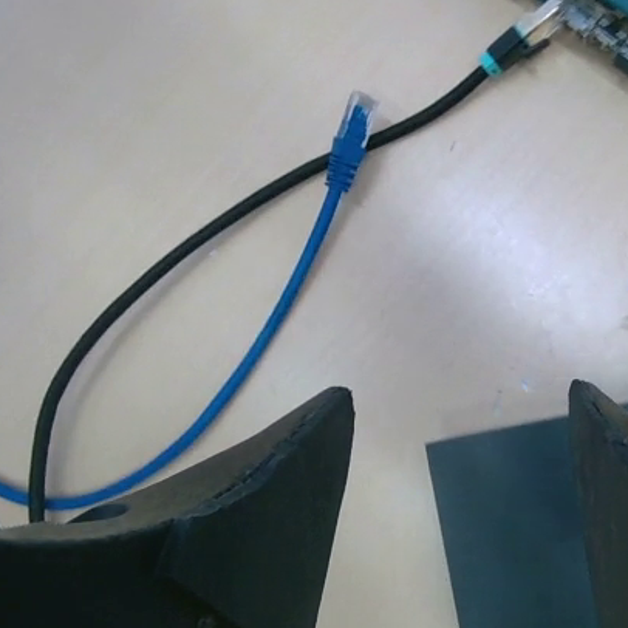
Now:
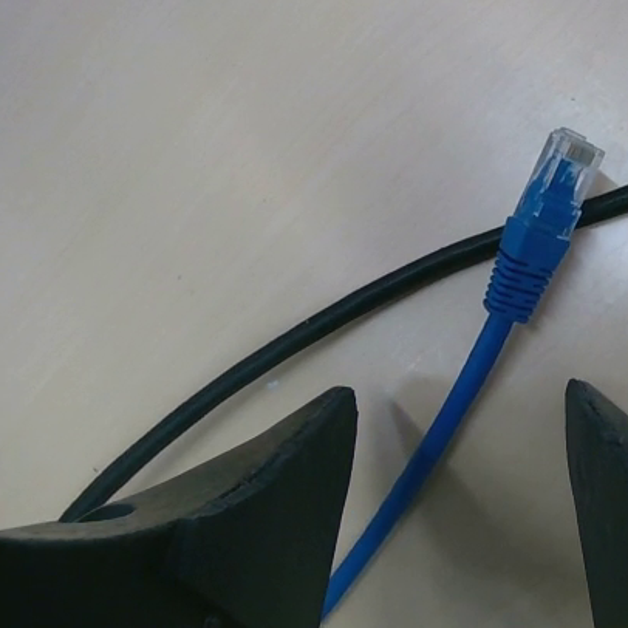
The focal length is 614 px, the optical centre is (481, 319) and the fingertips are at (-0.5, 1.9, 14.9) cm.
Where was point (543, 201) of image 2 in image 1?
[349, 125]
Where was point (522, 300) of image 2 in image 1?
[343, 179]
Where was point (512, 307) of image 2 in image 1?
[338, 182]
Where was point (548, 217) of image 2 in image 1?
[353, 134]
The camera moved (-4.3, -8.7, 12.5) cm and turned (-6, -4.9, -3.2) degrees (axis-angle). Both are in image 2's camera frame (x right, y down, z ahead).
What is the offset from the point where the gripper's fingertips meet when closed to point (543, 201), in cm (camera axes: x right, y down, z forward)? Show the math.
Match in image 1: (349, 125)
Lens distortion: small
Without the rotation = (349, 125) rotated by (6, 4.9, 3.2) degrees = (412, 49)
Parallax in y = 49 - 201 = -152 px
Pixels from centre = 49 - 319 = -270 px
Depth = (focal length · move down - pixels from centre · move ahead) / parallax = (614 · (-8.7) - (-270) · 12.5) / (-152) = (-5341.8 - (-3375)) / (-152) = -1966.8 / (-152) = 12.9 cm
Right of the camera = (x - centre x) · depth / focal length = (543 - 481) · 12.9 / 614 = 1.3 cm
Down from the camera = (y - centre y) · depth / focal length = (201 - 319) · 12.9 / 614 = -2.5 cm
From the fingertips = (right, down, depth) - fingertips = (1.3, -2.5, 12.9) - (-0.5, 1.9, 14.9) = (1.8, -4.4, -2.0) cm
Would closing now pinch that exact spot? no
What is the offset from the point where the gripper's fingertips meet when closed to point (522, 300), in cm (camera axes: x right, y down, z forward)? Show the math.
Match in image 1: (343, 179)
Lens distortion: small
Without the rotation = (343, 179) rotated by (6, 4.9, 3.2) degrees = (404, 106)
Parallax in y = 106 - 300 = -194 px
Pixels from centre = 106 - 319 = -213 px
Depth = (focal length · move down - pixels from centre · move ahead) / parallax = (614 · (-8.7) - (-213) · 12.5) / (-194) = (-5341.8 - (-2662.5)) / (-194) = -2679.3 / (-194) = 13.8 cm
Right of the camera = (x - centre x) · depth / focal length = (522 - 481) · 13.8 / 614 = 0.9 cm
Down from the camera = (y - centre y) · depth / focal length = (300 - 319) · 13.8 / 614 = -0.4 cm
From the fingertips = (right, down, depth) - fingertips = (0.9, -0.4, 13.8) - (-0.5, 1.9, 14.9) = (1.4, -2.3, -1.1) cm
Would closing now pinch that exact spot? no
